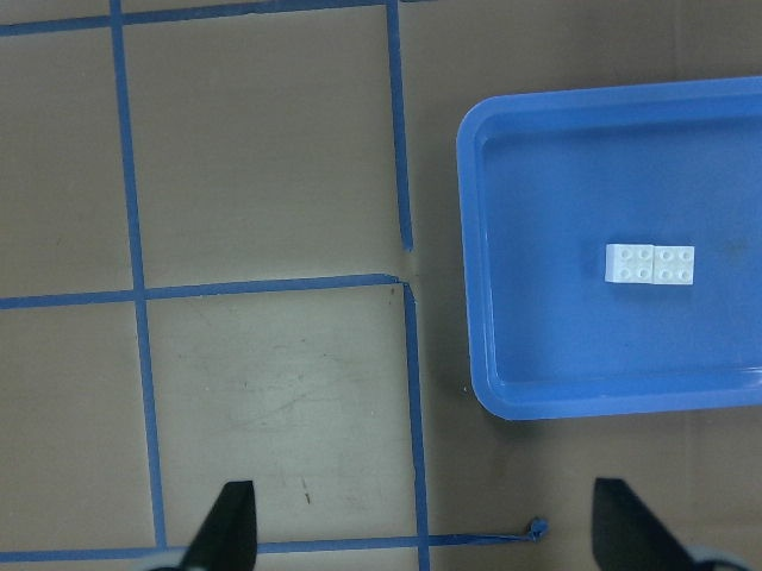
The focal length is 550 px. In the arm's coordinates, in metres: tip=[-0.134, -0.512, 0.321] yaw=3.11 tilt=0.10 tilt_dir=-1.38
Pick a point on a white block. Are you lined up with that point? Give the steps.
White block: at (628, 261)
Where the gripper would land: (409, 344)
Error right in the image ≈ 0.183 m
Error up in the image ≈ 0.069 m
Image right, in the arm's axes = (cos(yaw), sin(yaw)) = (cos(3.11), sin(3.11)) = (-1.000, 0.032)
Image up, in the arm's axes = (-sin(yaw), cos(yaw)) = (-0.032, -1.000)
Move = error right × image right + error up × image up = 0.183 × (-1.000, 0.032) + 0.069 × (-0.032, -1.000) = (-0.185, -0.063) m
Target = tip + move = (-0.134, -0.512) + (-0.185, -0.063) = (-0.319, -0.575) m
Length of the move = √((-0.185)² + (-0.063)²) = 0.195 m
Lined up (within 0.02 m)? 0.195 ≥ 0.02, so no
